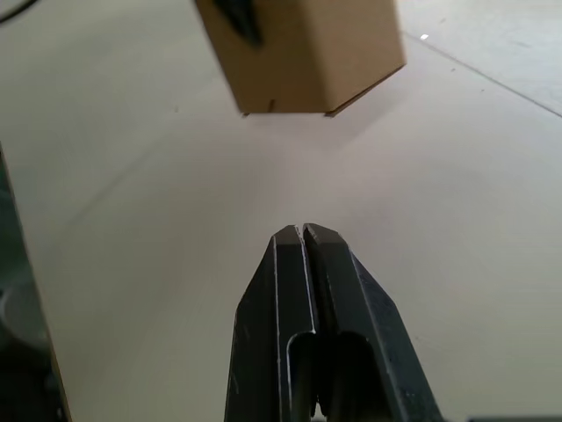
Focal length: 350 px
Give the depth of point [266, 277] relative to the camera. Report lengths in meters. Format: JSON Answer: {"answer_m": 0.071}
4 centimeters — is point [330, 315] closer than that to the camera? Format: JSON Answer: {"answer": false}
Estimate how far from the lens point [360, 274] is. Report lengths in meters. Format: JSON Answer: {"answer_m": 0.071}
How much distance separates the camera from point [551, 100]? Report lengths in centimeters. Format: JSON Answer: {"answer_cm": 25.2}
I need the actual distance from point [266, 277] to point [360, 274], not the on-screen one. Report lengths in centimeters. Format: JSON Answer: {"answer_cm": 1.9}
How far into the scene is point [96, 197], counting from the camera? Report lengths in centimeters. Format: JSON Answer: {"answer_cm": 29.9}
